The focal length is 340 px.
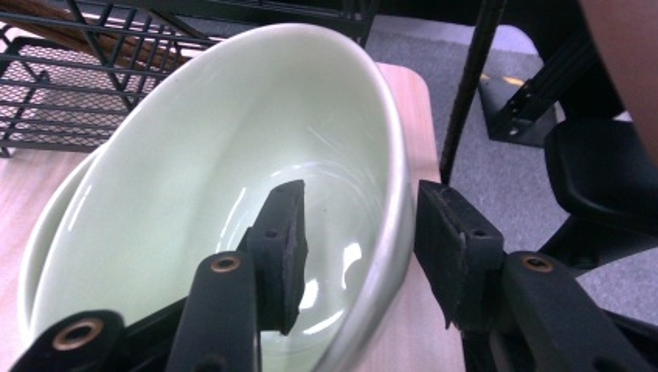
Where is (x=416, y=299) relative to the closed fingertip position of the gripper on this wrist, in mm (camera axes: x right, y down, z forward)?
(45, 64, 97)

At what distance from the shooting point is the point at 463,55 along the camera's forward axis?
1371mm

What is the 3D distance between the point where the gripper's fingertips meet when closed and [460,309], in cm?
4.7

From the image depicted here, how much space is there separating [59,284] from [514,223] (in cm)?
112.5

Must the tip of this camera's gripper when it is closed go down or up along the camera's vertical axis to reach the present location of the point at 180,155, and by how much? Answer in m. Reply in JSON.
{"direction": "up", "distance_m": 0.022}

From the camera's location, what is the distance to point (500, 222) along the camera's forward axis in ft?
3.32

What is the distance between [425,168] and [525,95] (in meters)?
1.08

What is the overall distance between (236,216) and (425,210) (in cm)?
11.2

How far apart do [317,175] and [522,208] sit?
107.0 centimetres

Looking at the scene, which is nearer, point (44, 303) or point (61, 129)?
point (44, 303)

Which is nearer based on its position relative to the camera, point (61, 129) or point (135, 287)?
point (135, 287)

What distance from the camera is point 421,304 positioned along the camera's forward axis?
210 mm

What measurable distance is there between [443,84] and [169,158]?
4.180 feet

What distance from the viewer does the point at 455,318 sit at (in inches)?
3.06

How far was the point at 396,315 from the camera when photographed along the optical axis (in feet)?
0.67

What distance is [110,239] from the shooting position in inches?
4.86

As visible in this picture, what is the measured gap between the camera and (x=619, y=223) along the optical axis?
22.4cm

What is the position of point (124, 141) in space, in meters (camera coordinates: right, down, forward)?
(-0.084, -0.018, 0.136)

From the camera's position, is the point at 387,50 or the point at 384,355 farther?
the point at 387,50

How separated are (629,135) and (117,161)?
0.34 m

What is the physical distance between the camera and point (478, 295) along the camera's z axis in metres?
0.07

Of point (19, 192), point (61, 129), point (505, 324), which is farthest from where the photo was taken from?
point (61, 129)

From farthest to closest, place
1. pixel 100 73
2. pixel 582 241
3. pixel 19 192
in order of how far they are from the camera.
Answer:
1. pixel 582 241
2. pixel 100 73
3. pixel 19 192

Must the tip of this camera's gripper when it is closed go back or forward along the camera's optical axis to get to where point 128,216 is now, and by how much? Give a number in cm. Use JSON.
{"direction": "forward", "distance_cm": 2.1}

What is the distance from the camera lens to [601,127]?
259 millimetres

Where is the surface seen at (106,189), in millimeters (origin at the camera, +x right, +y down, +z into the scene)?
(-83, 2, 124)

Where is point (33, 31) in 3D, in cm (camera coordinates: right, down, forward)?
(-13.6, -7.1, 15.4)
